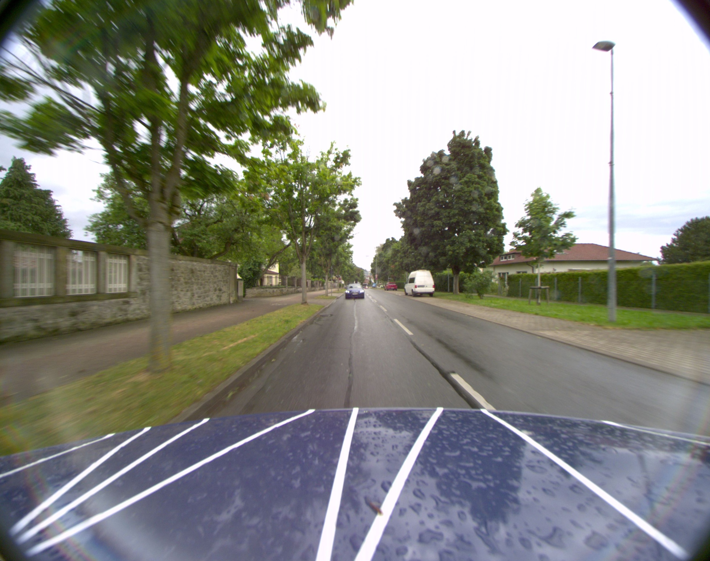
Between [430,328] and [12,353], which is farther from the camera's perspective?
[430,328]

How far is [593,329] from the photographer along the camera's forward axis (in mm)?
7376

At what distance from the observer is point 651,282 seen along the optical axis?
11.5 meters

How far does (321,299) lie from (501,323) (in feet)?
53.1

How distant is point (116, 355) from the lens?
5.09 m

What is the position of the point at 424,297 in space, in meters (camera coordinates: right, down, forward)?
(5.99, 1.24, 21.94)

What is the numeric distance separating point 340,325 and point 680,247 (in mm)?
61109

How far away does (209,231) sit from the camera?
48.1 feet

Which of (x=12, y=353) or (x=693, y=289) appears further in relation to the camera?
(x=693, y=289)

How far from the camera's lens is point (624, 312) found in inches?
406

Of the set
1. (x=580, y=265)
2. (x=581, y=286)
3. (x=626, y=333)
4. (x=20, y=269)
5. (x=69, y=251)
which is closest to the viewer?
(x=20, y=269)

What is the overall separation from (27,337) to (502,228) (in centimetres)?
2550

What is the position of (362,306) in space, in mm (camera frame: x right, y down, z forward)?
(379, 1512, 16313)

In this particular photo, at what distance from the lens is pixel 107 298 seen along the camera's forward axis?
741 cm

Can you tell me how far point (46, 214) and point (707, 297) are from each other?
58.9 meters

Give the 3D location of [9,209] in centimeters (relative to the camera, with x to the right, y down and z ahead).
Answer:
(-4100, -865, 2945)

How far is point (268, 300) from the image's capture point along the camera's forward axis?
18877 mm

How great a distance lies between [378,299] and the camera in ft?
71.4

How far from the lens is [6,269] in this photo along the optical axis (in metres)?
5.23

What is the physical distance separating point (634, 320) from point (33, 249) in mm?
17105

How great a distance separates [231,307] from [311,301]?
717cm

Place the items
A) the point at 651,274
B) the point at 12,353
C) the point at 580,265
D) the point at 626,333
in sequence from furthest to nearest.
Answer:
1. the point at 580,265
2. the point at 651,274
3. the point at 626,333
4. the point at 12,353

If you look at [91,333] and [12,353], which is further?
[91,333]
